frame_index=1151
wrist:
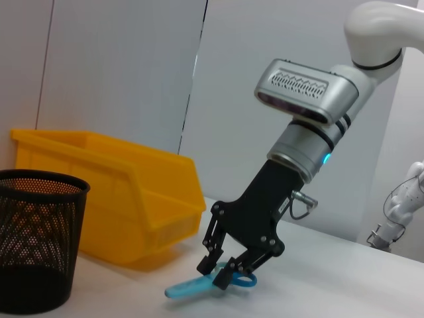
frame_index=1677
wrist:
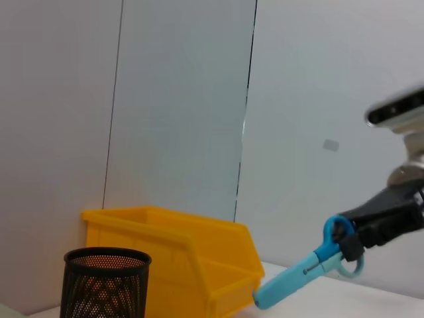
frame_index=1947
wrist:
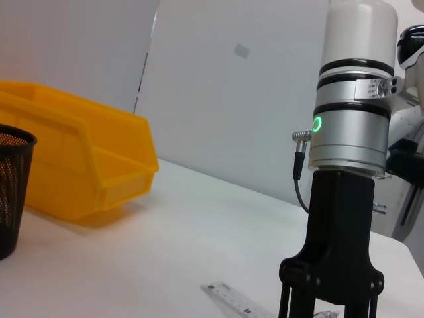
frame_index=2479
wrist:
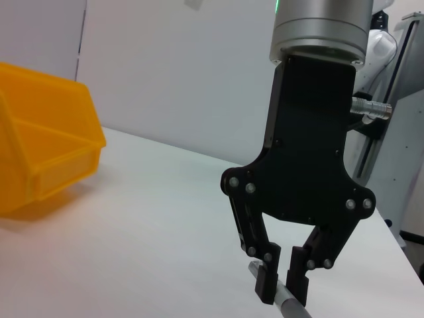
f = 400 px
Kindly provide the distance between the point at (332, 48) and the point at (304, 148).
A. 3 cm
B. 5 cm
B
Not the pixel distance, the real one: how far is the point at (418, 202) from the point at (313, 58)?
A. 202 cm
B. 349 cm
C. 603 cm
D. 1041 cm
A
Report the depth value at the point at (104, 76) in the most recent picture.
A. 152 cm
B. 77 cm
B
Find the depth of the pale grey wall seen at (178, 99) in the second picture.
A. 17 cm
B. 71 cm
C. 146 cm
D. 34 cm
B
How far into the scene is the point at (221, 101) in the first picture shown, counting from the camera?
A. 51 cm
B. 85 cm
B
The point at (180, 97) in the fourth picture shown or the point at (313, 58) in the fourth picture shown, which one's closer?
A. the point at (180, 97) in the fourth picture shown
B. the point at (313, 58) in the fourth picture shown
B
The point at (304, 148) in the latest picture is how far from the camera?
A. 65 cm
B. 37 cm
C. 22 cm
C
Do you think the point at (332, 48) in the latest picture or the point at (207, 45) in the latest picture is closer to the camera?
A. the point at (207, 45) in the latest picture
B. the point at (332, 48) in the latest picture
B
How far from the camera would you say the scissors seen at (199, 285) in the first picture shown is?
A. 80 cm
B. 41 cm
B
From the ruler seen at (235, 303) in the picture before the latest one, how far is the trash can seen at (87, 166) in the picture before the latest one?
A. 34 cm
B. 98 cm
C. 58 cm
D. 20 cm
D
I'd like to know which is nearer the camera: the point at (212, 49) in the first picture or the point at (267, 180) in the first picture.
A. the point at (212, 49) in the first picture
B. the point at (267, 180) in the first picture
B
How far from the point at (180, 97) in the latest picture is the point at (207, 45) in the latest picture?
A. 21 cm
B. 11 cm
B
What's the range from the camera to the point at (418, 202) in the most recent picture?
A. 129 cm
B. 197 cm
B
